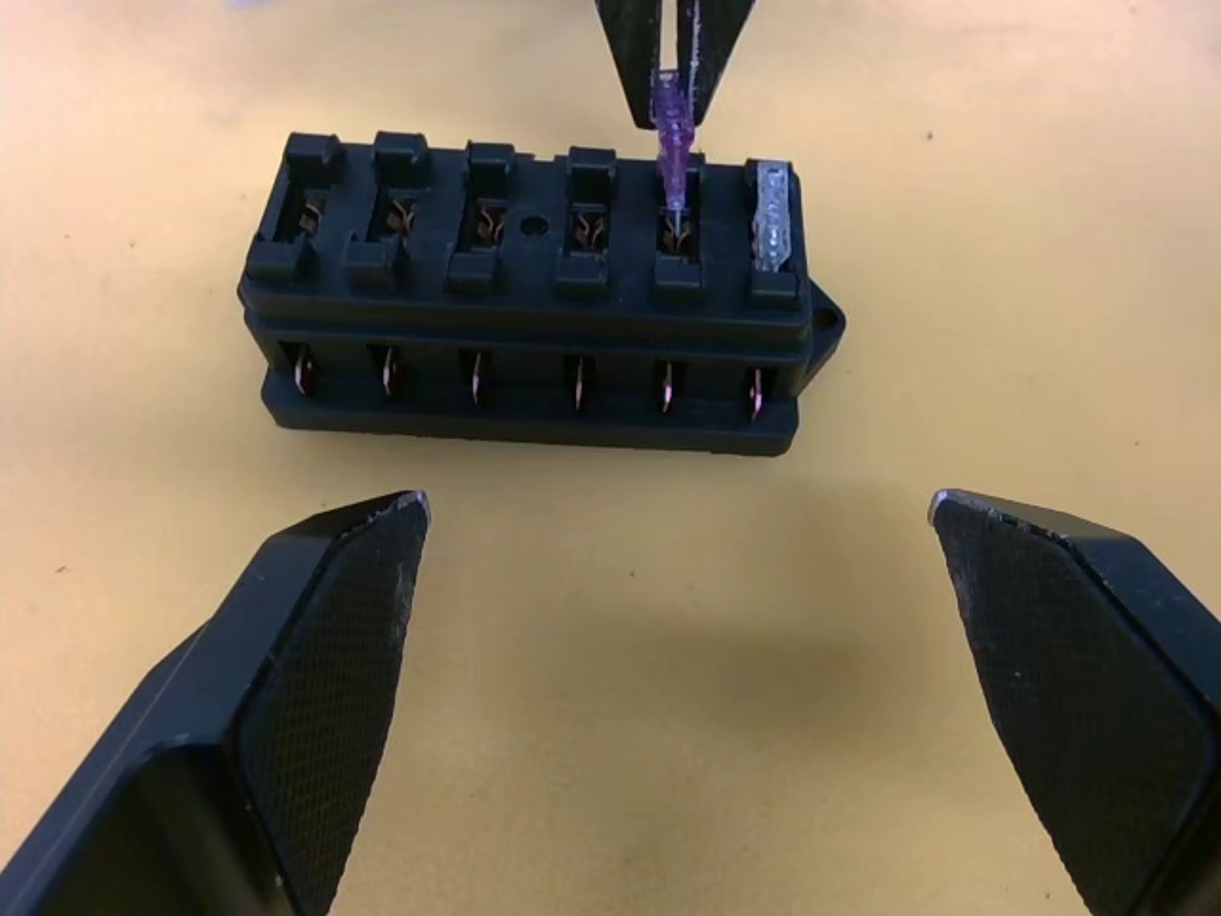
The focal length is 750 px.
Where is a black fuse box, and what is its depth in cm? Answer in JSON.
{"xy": [533, 308], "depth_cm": 11.3}
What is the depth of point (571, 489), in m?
0.129
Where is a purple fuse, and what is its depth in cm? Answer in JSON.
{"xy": [672, 144], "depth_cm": 10.9}
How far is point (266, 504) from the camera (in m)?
0.126
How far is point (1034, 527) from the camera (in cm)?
7.9
